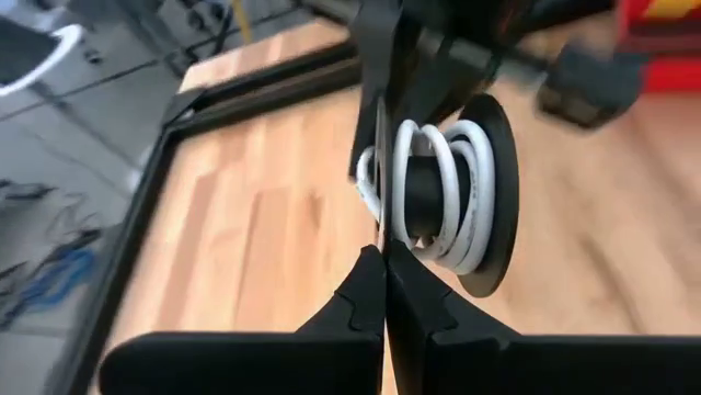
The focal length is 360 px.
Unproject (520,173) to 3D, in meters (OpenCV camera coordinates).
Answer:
(0.136, -0.022, 0.286)

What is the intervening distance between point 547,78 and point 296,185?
25.6cm

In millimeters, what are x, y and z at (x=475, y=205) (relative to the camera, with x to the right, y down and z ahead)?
(37, 1, 106)

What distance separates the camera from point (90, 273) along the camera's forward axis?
152.9 cm

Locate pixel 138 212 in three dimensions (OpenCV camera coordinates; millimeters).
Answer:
(-244, 13, 400)

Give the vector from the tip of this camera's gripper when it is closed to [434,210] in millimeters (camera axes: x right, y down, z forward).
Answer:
(15, -16, 1)

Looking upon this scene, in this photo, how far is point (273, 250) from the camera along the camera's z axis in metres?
0.329

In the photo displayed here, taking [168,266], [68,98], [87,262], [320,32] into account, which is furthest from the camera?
[68,98]

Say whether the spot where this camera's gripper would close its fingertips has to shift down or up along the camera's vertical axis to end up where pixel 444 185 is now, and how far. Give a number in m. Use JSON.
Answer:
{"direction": "up", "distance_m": 0.024}

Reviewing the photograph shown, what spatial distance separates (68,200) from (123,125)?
0.534m

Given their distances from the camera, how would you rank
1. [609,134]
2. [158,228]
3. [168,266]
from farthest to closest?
1. [158,228]
2. [168,266]
3. [609,134]

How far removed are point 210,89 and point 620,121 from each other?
0.467 m

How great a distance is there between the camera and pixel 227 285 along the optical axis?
325 mm

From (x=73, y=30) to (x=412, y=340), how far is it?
182.4 centimetres

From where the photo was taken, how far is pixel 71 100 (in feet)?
8.672

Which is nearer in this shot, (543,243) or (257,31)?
(543,243)

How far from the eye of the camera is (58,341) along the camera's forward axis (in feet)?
4.533

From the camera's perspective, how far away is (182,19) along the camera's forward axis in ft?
8.195

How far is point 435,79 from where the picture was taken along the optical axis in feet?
0.536

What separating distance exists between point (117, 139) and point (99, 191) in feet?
1.240

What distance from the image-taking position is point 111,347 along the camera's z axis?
33.0 cm

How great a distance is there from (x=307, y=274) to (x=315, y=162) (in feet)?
0.406

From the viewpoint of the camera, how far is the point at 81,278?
5.020ft

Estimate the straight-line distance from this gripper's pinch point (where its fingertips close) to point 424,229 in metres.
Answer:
0.017

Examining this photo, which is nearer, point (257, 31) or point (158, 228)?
point (158, 228)

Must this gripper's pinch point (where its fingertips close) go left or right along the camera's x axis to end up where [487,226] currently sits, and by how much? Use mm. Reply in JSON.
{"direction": "right", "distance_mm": 30}

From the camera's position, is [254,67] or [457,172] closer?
[457,172]
